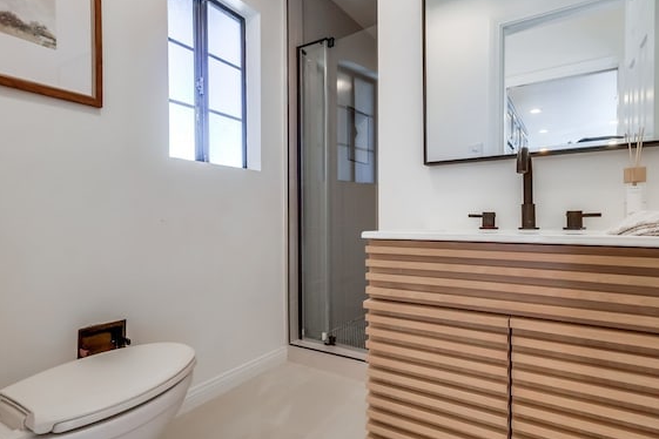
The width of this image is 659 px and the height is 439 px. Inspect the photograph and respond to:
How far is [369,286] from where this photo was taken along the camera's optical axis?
3.76ft

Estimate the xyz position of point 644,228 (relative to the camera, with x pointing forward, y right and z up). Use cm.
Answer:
(80, 71, -2)

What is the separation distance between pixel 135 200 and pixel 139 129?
0.30 m

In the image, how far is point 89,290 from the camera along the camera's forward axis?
4.62 feet

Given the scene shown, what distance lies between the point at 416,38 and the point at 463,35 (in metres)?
0.21

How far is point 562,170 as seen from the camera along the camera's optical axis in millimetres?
1279

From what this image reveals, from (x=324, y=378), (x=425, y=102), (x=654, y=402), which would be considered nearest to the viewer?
(x=654, y=402)

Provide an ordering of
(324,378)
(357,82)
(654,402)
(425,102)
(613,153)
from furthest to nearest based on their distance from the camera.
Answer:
(357,82)
(324,378)
(425,102)
(613,153)
(654,402)

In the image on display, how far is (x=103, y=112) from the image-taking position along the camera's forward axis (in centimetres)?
145

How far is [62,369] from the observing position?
115 centimetres

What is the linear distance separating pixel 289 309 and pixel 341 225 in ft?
2.10

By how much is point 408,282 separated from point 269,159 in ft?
4.65

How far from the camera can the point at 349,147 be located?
2.54 meters

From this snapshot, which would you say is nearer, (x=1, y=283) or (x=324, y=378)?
(x=1, y=283)

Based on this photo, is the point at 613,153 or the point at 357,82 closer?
the point at 613,153

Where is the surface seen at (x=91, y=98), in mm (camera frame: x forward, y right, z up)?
(1400, -897, 458)

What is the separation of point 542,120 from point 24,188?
180cm

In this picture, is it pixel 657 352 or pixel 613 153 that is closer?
pixel 657 352

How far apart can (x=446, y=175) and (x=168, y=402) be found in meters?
1.27

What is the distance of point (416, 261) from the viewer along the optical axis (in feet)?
3.47

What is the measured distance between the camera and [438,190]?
1526 millimetres

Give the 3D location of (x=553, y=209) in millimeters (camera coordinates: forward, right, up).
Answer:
(1287, 801, 35)

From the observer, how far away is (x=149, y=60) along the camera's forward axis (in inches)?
63.3
